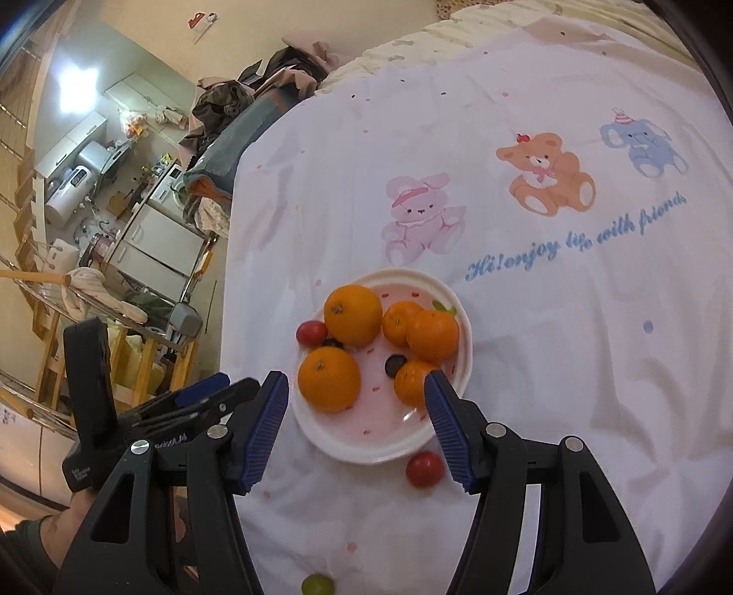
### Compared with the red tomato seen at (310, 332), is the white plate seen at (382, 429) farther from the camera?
no

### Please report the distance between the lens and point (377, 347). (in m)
That's 0.292 m.

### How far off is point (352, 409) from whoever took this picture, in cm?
27.1 cm from the camera.

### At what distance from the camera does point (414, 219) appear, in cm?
About 33.0 cm from the camera.

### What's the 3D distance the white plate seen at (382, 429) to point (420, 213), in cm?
Roughly 24.8 cm in a straight line.

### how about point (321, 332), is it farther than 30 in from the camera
no

